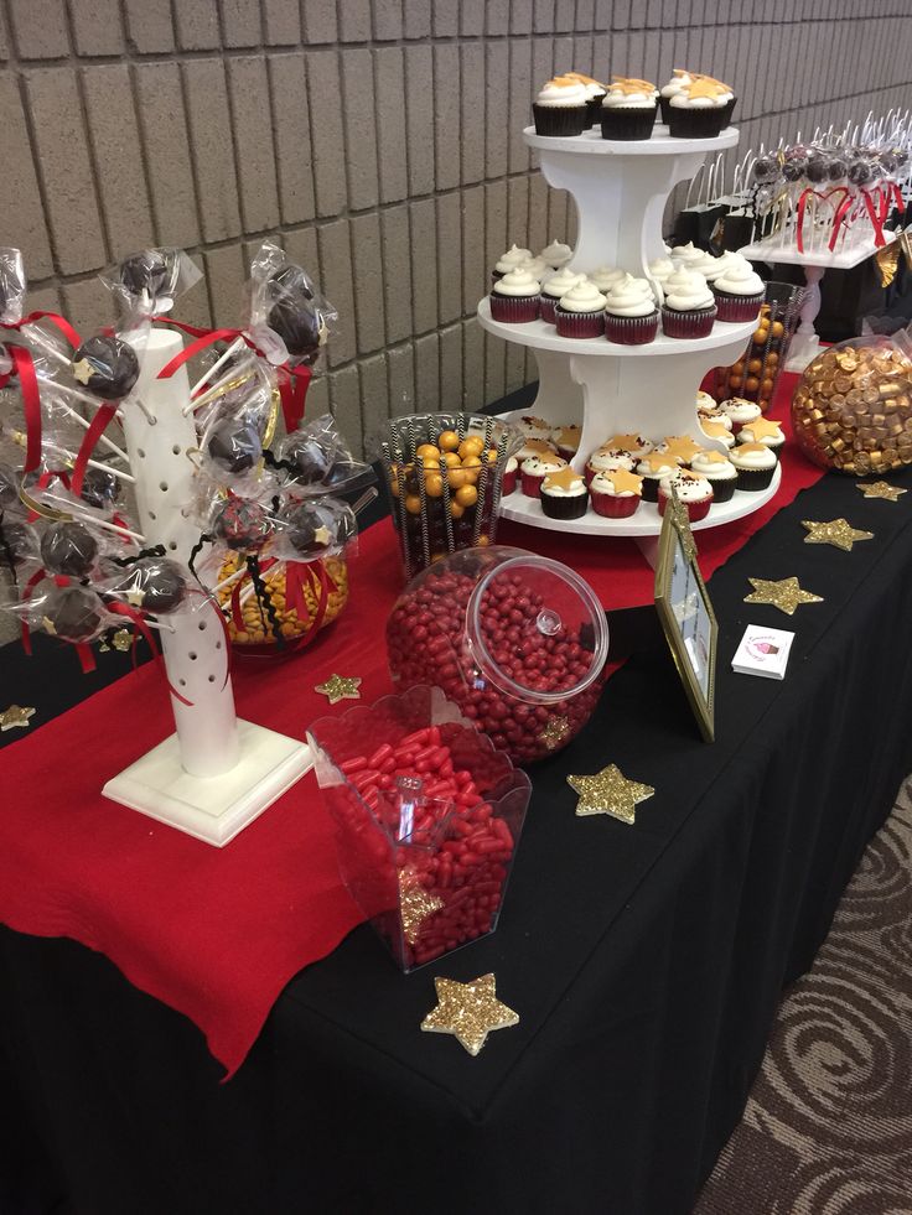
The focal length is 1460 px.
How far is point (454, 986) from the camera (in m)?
1.057
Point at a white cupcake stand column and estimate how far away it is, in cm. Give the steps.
Pixel: (195, 649)
Opposite edges: (150, 333), (221, 846)
Size in the image = sqrt((221 - 150)**2 + (846 - 333)**2) = 518 px
Physical size ~ 42.0 cm
Distance = focal length * physical size / size in the image = 1460 * 42.0 / 518 = 118.4 cm
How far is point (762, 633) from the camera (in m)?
1.448
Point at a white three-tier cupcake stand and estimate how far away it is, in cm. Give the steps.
Pixel: (601, 363)
Opposite edges: (616, 140), (649, 556)
Size in the image = sqrt((649 - 616)**2 + (556 - 140)**2) = 417 px
Physical size ~ 45.4 cm
Distance = focal length * physical size / size in the image = 1460 * 45.4 / 417 = 159.0 cm
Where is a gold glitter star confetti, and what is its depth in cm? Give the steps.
Pixel: (469, 1011)
Opposite edges: (430, 1011), (518, 1014)
Size in the image = sqrt((518 - 430)**2 + (1014 - 1011)**2) = 88 px
Physical size ~ 6.3 cm
Distance = focal length * physical size / size in the image = 1460 * 6.3 / 88 = 104.5 cm
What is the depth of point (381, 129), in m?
1.783
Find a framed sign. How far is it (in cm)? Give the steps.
Pixel: (688, 614)
Opposite edges: (670, 498), (708, 741)
Size in the image = sqrt((708 - 670)**2 + (741 - 498)**2) = 246 px
Physical size ~ 22.0 cm
Distance = focal length * physical size / size in the image = 1460 * 22.0 / 246 = 130.6 cm
